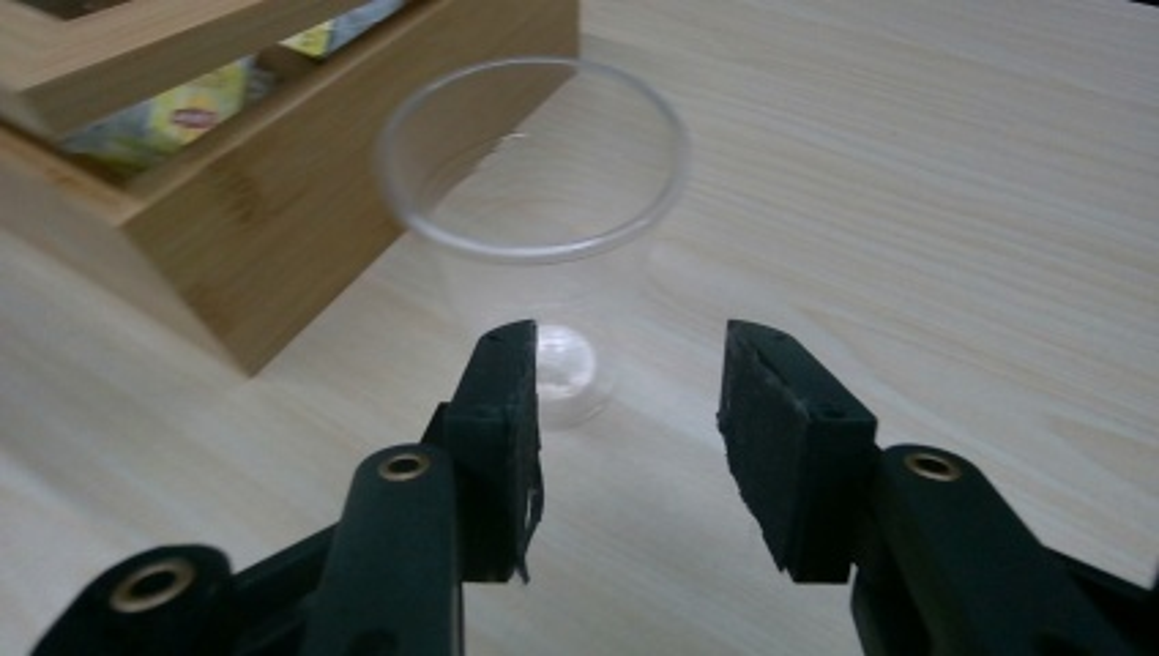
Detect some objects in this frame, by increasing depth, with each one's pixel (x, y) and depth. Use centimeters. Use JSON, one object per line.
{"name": "yellow tea bag packet", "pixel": [129, 140], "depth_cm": 17.4}
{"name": "wooden box", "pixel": [244, 236], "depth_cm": 18.0}

